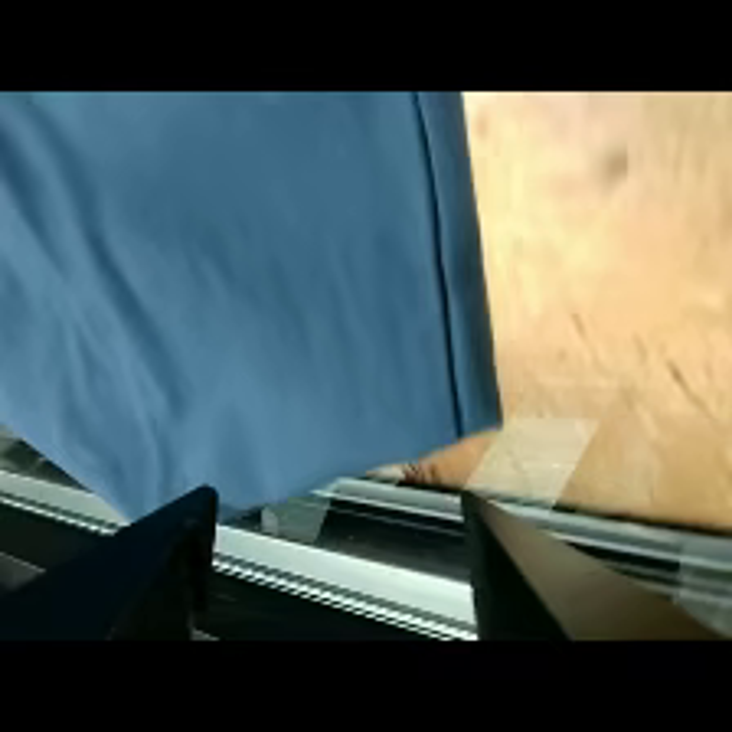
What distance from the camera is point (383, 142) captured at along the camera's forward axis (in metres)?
0.19

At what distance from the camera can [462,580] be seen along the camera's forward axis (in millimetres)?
299

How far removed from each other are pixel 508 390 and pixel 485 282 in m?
0.04

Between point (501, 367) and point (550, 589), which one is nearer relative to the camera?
point (550, 589)

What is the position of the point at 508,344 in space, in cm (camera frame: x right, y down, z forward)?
(5.6, -1.8, 22.0)

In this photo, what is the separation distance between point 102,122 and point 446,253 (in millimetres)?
125

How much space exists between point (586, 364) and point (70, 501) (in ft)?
1.20

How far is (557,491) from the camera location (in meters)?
0.24

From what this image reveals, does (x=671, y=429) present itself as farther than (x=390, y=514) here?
No

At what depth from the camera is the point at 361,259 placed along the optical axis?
223 mm

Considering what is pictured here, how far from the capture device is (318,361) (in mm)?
261

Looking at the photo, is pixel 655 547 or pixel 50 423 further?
pixel 50 423

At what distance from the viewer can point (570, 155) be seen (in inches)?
6.99

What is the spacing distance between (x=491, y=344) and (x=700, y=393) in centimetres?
5.6

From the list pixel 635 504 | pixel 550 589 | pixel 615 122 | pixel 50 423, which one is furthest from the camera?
pixel 50 423

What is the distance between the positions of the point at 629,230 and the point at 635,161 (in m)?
0.02

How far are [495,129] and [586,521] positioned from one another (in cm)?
12.9

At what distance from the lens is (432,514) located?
0.28 meters

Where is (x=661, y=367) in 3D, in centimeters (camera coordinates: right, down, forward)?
(9.1, -1.0, 19.9)

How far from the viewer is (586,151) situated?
6.90 inches

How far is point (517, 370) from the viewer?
8.78 inches

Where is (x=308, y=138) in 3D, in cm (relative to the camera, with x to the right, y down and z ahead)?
(-0.2, -7.4, 20.7)

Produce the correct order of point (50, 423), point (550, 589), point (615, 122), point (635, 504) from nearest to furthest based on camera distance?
1. point (550, 589)
2. point (615, 122)
3. point (635, 504)
4. point (50, 423)
